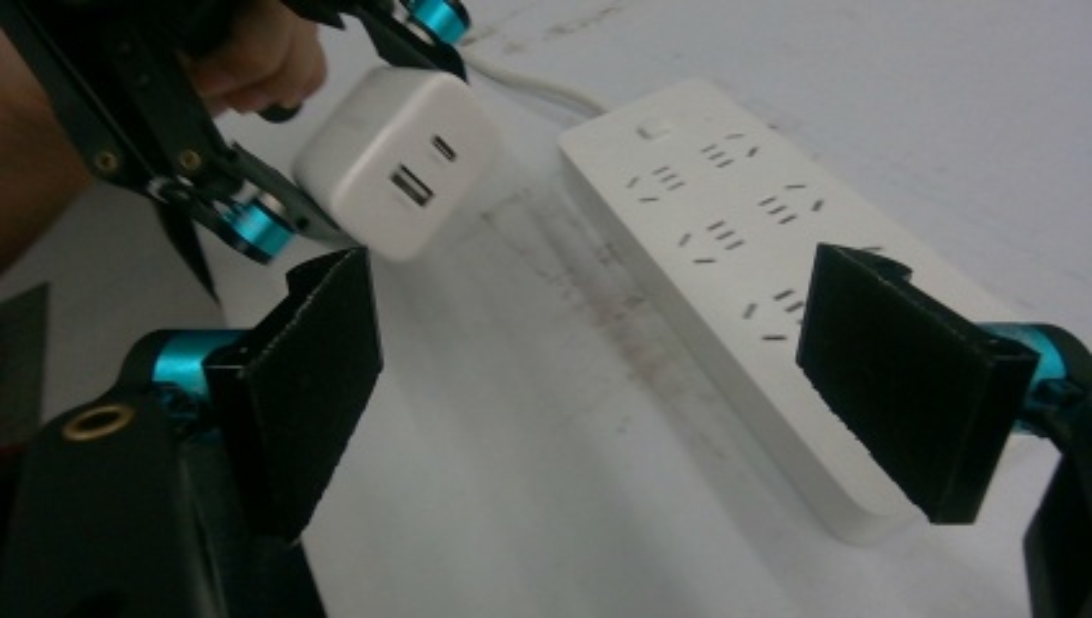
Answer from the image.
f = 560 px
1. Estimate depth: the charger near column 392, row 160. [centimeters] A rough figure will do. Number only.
14
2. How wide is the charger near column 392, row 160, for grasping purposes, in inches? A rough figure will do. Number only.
2
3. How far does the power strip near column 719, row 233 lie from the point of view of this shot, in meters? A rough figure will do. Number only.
0.22
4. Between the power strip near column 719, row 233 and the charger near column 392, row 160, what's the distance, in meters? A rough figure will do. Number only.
0.14
